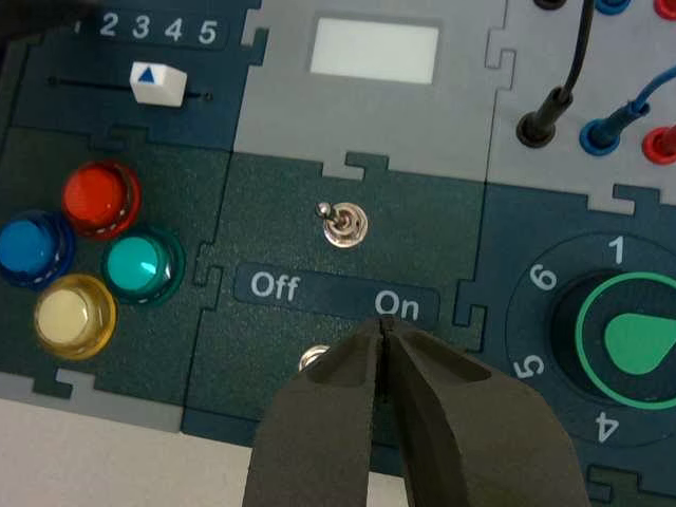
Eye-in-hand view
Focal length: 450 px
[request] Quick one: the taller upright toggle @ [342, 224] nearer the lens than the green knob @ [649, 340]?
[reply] Nope
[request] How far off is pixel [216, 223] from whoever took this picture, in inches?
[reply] 7.0 in
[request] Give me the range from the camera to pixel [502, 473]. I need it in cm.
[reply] 6.9 cm
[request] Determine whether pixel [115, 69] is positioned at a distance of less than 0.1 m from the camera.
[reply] Nope
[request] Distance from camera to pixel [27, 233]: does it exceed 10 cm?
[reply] Yep
